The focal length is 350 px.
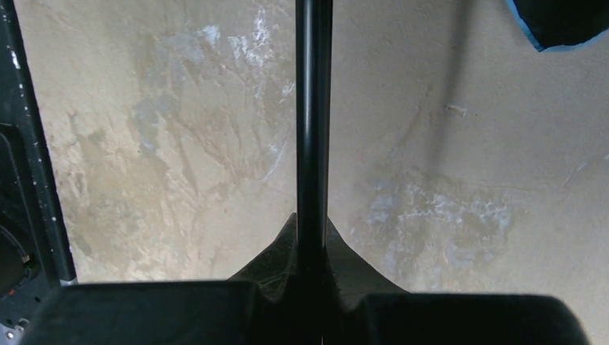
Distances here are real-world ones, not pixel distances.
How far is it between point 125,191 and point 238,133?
10.0 cm

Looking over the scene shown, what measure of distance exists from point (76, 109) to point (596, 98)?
0.283 meters

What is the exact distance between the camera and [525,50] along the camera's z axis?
14.7cm

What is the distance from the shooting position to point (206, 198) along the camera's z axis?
22.4cm

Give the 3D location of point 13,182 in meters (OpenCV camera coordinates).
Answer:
(-0.203, 0.007, 0.246)

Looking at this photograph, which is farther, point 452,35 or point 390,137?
point 390,137

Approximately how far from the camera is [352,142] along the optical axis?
184 mm

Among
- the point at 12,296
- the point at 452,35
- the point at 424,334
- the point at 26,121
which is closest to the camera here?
the point at 424,334

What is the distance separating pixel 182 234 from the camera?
241 millimetres

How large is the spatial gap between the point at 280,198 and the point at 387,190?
0.208 feet

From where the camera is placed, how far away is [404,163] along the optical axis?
0.180m

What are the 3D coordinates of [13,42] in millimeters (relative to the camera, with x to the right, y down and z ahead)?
(-174, -77, 212)

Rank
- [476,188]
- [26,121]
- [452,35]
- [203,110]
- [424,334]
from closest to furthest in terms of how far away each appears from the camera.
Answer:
1. [424,334]
2. [452,35]
3. [476,188]
4. [203,110]
5. [26,121]

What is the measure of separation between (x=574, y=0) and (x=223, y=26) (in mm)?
156

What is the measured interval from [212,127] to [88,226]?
0.465ft

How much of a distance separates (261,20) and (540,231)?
17.9 centimetres

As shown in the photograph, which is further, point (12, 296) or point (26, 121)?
point (12, 296)

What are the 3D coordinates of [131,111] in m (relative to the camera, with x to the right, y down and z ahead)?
(-0.104, -0.037, 0.212)

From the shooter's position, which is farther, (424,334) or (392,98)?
(392,98)

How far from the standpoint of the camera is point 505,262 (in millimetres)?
187

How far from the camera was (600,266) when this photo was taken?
0.174 m

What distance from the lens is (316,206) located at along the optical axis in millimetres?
96

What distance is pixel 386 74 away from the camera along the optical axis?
16.6 centimetres
